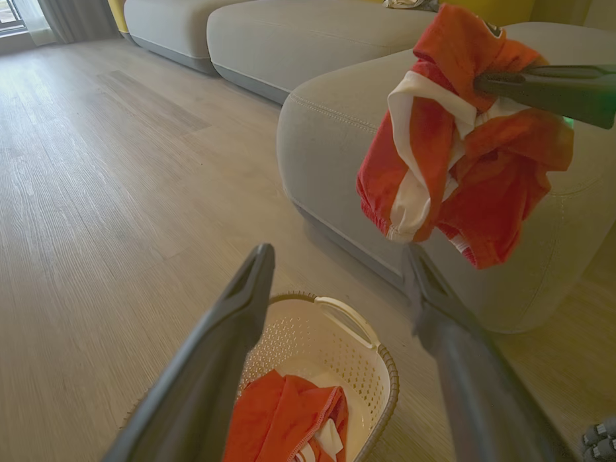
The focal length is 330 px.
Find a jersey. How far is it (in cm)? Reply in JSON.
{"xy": [476, 177], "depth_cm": 23.1}
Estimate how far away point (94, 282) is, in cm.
67.7
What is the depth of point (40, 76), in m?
1.86
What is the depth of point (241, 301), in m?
0.08
